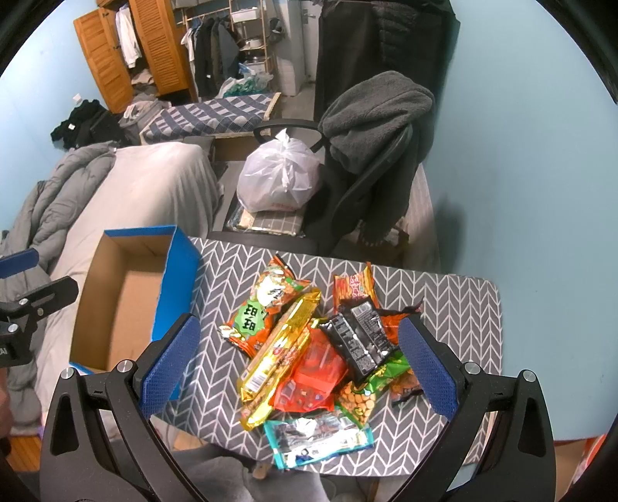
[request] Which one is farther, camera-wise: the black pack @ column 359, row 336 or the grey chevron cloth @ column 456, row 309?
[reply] the grey chevron cloth
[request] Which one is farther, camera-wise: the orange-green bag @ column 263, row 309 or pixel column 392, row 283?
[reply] pixel column 392, row 283
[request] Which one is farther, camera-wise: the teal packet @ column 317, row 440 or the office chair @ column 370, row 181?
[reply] the office chair
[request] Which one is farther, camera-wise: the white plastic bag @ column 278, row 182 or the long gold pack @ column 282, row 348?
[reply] the white plastic bag
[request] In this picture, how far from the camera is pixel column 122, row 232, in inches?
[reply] 15.7 inches
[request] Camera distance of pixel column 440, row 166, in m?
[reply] 0.757 metres
